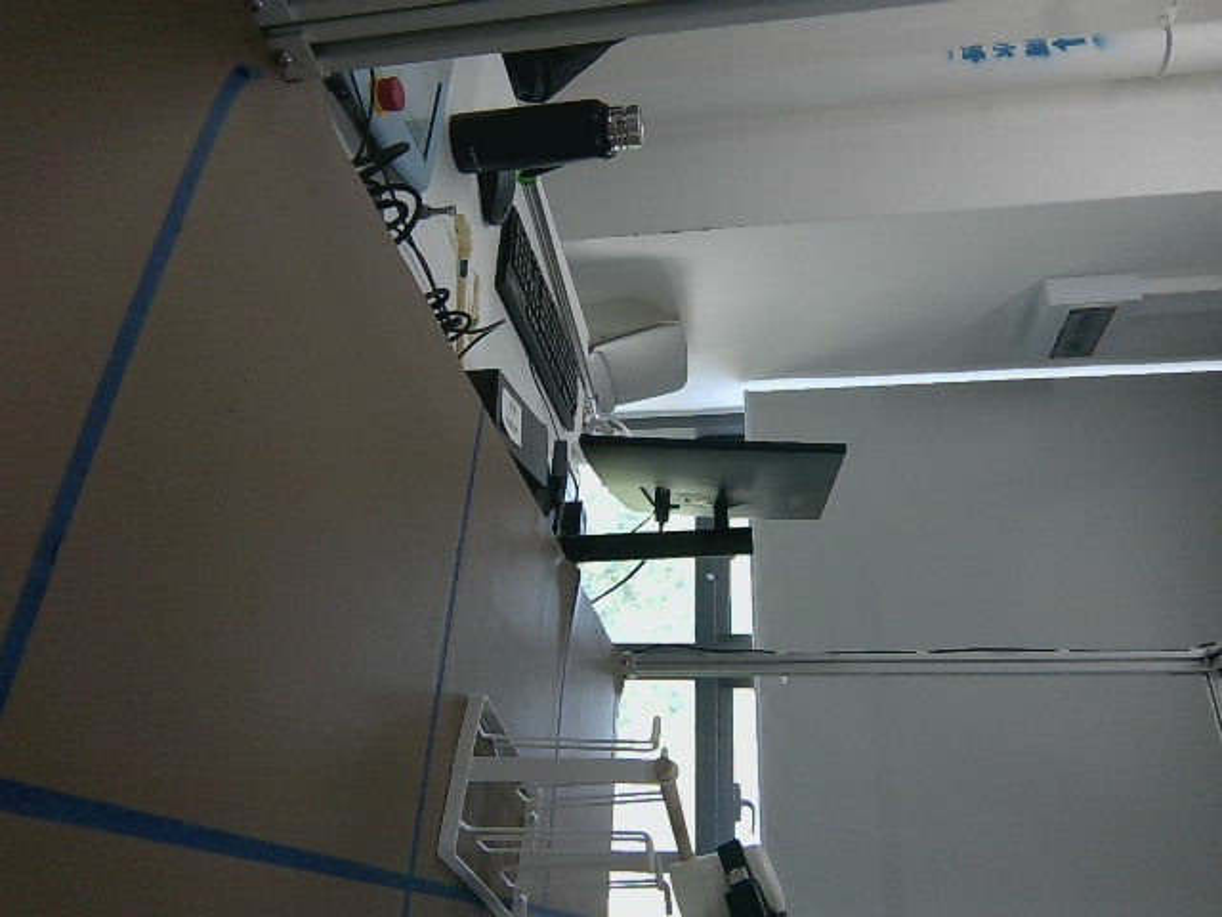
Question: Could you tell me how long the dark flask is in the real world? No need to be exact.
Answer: Approximately 22 cm

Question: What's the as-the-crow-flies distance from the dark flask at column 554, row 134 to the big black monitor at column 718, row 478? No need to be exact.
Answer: Approximately 47 cm

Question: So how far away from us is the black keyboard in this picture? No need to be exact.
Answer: Approximately 129 cm

